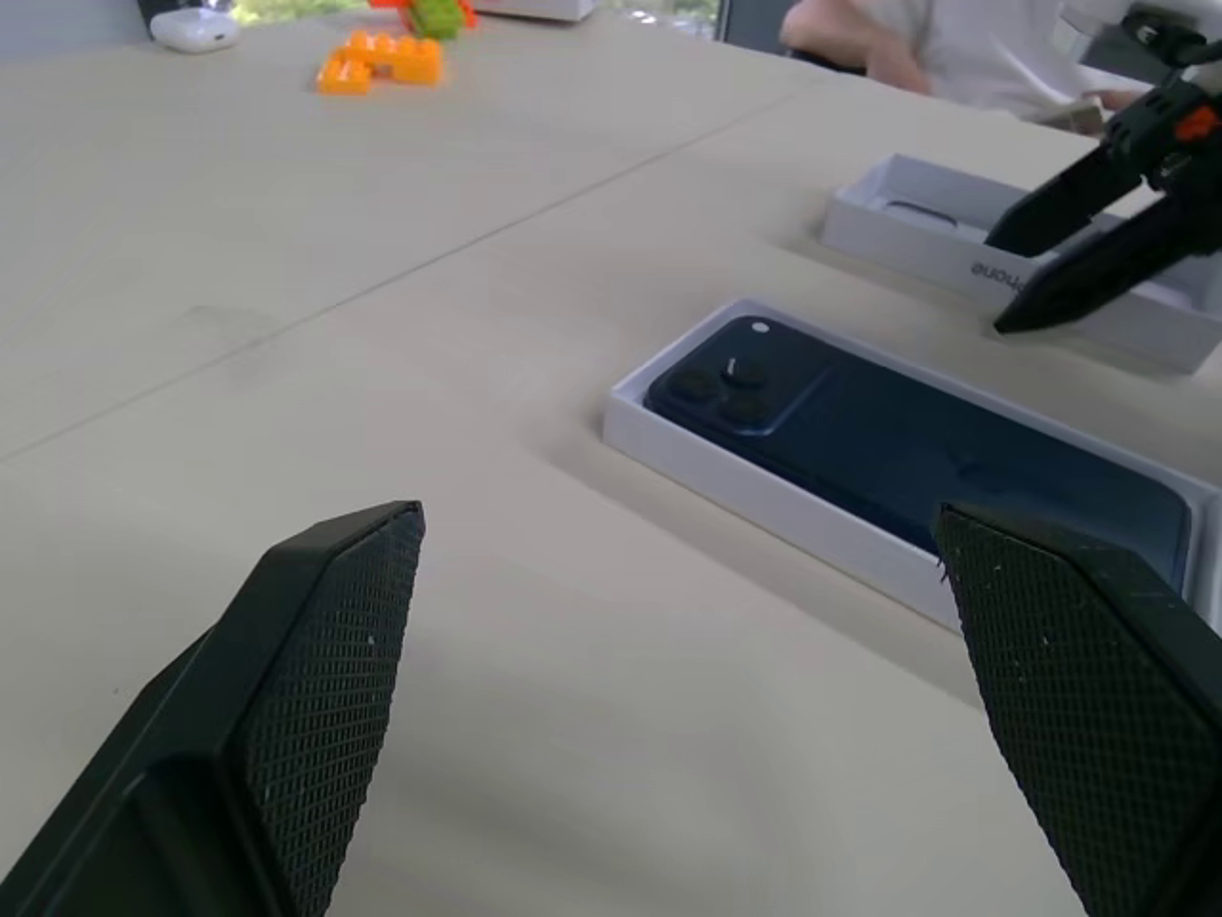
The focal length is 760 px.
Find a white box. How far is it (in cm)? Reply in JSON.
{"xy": [816, 526], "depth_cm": 21.2}
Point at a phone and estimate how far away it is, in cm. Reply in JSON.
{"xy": [736, 390], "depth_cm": 24.3}
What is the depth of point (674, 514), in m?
0.226
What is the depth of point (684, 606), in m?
0.200
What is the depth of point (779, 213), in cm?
39.6
